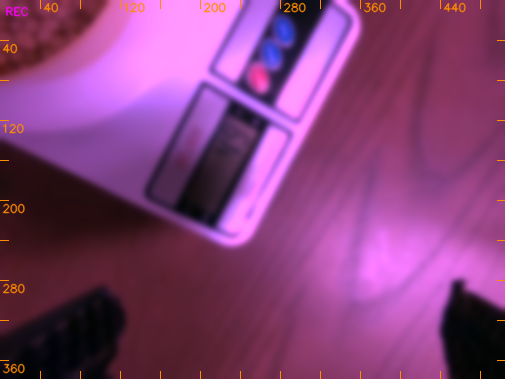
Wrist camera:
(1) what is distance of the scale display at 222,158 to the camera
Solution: About 18.6cm
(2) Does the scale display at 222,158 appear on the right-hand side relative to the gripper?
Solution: No
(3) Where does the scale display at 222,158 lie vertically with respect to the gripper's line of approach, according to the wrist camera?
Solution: Up: 0.6cm
